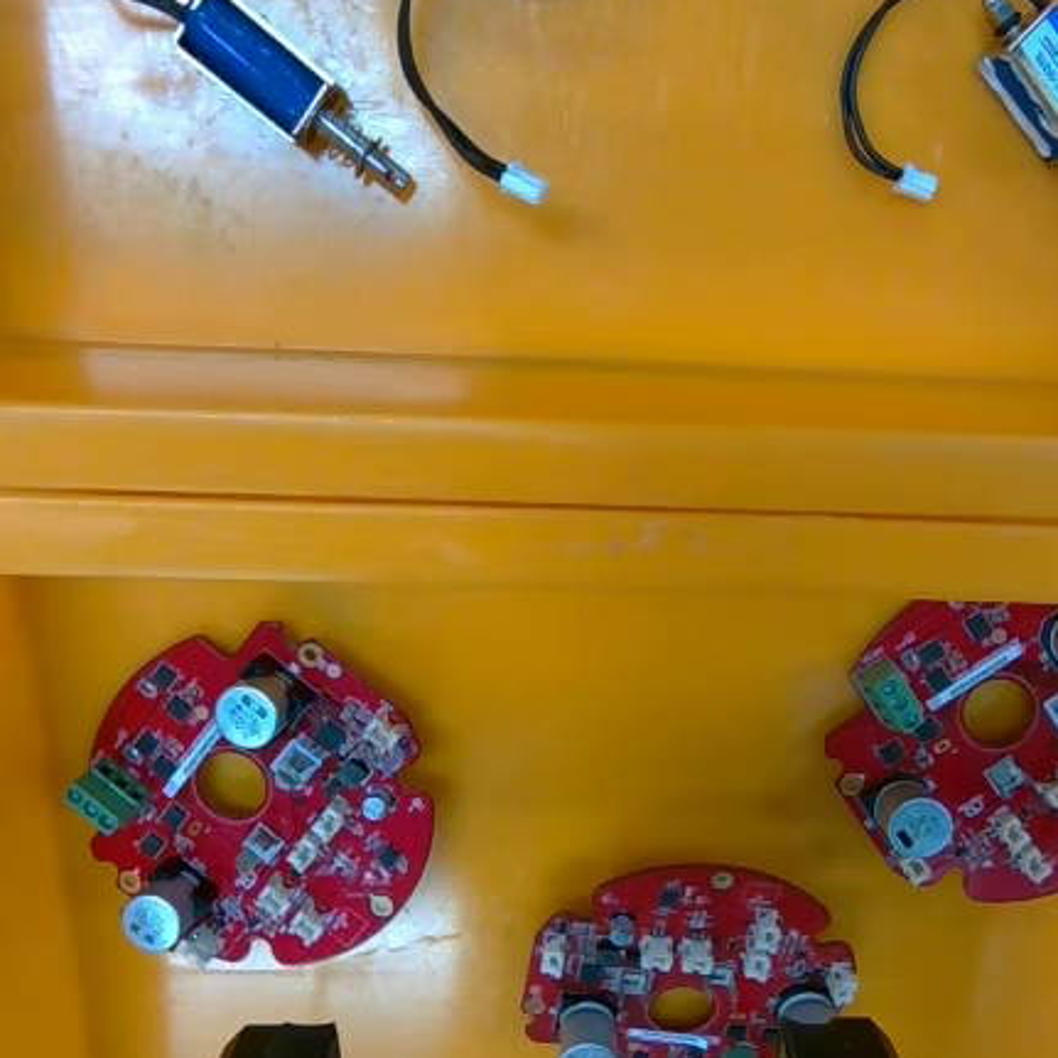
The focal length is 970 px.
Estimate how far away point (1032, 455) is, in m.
0.172
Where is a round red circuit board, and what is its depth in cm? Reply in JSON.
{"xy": [742, 941], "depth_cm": 26.2}
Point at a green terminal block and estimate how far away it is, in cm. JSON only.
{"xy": [109, 799], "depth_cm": 24.1}
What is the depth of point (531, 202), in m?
0.216
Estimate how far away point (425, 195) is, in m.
0.215
